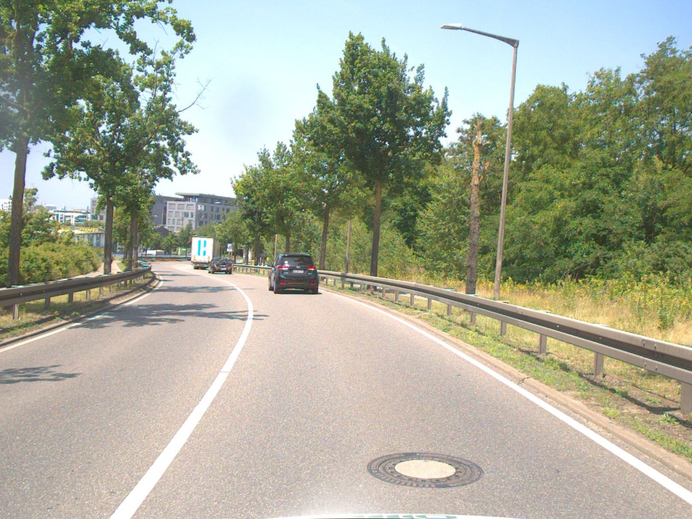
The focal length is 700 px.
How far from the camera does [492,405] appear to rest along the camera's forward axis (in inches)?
293

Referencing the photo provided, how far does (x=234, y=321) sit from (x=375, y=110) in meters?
16.8

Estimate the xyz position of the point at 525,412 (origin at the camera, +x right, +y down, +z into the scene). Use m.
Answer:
(1.81, 1.47, 7.02)

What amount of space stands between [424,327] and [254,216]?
167 feet

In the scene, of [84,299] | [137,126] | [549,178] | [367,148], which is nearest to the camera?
[84,299]

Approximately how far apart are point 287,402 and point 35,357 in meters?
5.11

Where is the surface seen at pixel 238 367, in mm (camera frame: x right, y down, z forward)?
(-1493, 1432, 9760)

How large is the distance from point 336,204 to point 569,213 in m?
13.4

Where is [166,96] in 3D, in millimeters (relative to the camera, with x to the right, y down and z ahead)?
(-6897, -5977, 27060)

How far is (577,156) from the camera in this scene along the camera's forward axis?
40248 millimetres

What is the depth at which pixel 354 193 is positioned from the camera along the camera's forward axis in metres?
38.4

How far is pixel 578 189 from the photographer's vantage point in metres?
36.1

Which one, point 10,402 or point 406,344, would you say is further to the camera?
point 406,344

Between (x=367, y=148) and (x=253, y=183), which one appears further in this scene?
(x=253, y=183)

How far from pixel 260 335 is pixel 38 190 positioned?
34931 millimetres

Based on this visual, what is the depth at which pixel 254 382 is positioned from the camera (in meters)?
8.69

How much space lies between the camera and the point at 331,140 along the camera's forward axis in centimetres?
2725

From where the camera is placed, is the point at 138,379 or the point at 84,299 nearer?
the point at 138,379

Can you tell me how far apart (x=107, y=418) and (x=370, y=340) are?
6629 mm

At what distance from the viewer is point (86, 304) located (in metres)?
18.5

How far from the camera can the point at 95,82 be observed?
18.3 meters

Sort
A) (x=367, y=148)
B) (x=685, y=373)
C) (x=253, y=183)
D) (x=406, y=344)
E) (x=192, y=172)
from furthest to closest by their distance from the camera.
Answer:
(x=253, y=183) > (x=192, y=172) > (x=367, y=148) > (x=406, y=344) > (x=685, y=373)

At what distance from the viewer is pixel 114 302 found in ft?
68.0
